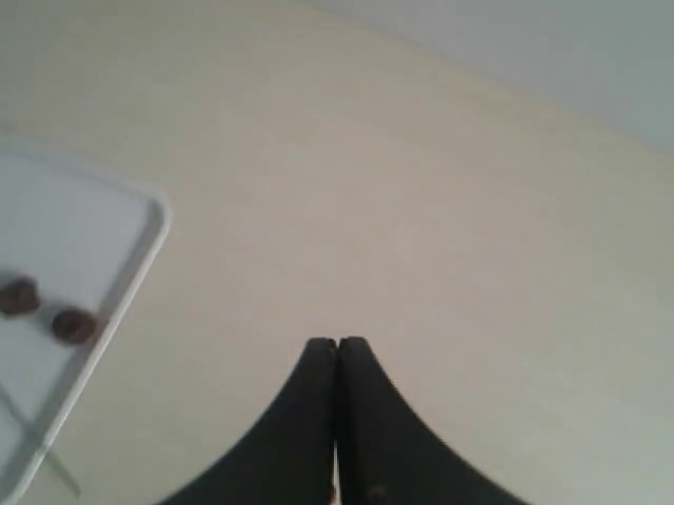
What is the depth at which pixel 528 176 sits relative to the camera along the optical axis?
47.2cm

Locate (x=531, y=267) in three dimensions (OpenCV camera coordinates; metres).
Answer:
(0.165, 0.030, 0.440)

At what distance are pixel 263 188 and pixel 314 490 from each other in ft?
1.242

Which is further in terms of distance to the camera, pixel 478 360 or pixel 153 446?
pixel 478 360

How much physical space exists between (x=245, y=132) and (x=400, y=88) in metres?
0.152

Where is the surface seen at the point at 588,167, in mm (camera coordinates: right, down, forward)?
(234, -60, 485)

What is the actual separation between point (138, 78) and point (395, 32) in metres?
0.246

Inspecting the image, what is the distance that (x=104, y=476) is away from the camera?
34.6 centimetres

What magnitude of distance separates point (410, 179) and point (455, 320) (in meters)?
0.127

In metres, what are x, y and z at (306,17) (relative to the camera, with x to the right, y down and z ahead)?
(-0.028, -0.209, 0.506)

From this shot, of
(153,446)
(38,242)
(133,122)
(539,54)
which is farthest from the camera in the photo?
(539,54)

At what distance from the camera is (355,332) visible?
1.314ft

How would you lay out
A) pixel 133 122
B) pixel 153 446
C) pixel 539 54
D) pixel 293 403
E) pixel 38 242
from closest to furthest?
pixel 293 403 → pixel 153 446 → pixel 38 242 → pixel 133 122 → pixel 539 54

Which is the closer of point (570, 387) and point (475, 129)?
point (570, 387)

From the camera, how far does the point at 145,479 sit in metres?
0.349

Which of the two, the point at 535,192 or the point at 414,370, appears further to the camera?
the point at 535,192

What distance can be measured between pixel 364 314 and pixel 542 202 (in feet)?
0.636

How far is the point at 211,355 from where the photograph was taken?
37.9cm

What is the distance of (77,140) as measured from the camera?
1.374 ft

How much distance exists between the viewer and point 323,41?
0.498m

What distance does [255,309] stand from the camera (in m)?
0.395

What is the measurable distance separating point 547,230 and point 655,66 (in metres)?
0.162

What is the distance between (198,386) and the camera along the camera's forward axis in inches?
14.61
